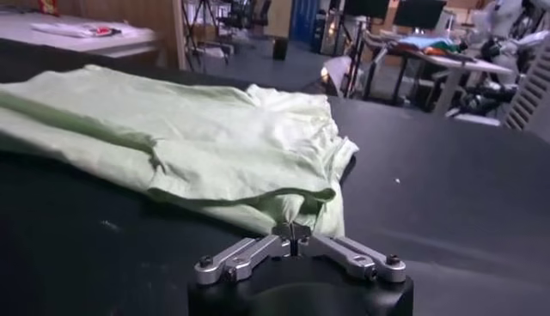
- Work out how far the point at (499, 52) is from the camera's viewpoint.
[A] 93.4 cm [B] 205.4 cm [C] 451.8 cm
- [B]
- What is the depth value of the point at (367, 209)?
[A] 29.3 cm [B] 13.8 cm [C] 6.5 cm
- [A]
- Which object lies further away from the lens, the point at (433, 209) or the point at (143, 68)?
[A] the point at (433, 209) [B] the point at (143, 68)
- [B]
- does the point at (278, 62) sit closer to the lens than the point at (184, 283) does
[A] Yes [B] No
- [B]
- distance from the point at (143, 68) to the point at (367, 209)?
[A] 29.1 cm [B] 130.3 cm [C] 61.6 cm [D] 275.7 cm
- [C]
